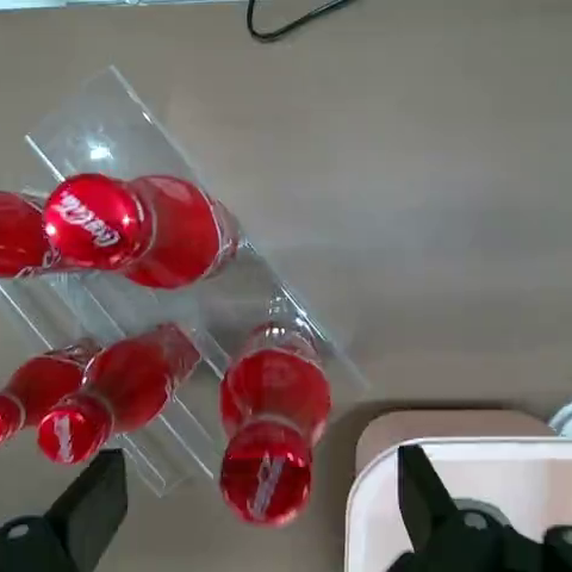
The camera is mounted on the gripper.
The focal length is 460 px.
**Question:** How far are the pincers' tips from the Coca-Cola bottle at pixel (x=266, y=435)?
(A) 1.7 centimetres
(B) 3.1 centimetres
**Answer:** (A) 1.7 centimetres

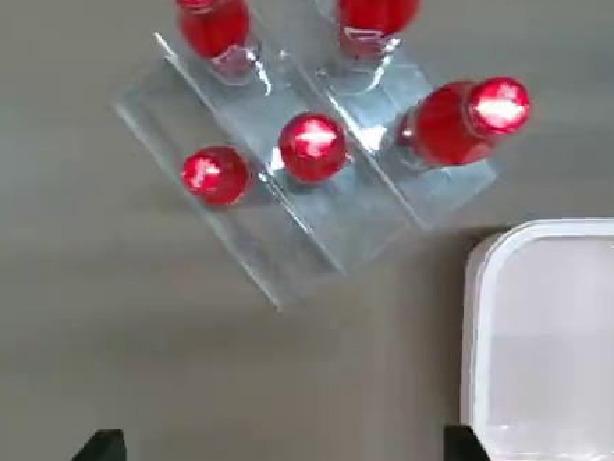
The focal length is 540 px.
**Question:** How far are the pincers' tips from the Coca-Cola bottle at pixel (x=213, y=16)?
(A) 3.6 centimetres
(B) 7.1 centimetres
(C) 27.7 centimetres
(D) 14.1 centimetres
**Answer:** (C) 27.7 centimetres

